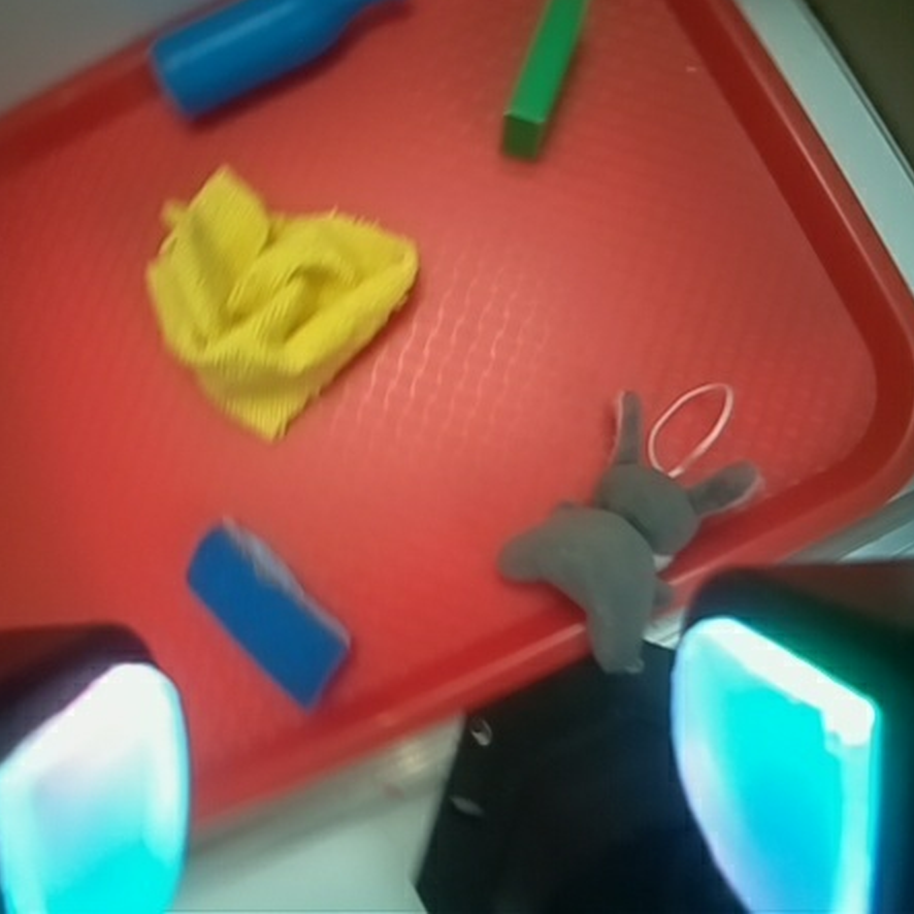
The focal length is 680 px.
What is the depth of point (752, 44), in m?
0.263
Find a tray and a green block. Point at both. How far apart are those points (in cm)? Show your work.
Tray: pixel (683, 244), depth ≈ 27.1 cm
Green block: pixel (541, 77), depth ≈ 25.7 cm
Difference in the image plane ≈ 8.5 cm
Depth difference = 27.1 − 25.7 = 1.4 cm
Distance = √(difference in the image plane² + depth difference²) = √(8.5² + 1.4²) = 8.6 cm
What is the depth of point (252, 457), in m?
0.270
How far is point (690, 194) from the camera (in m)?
0.273
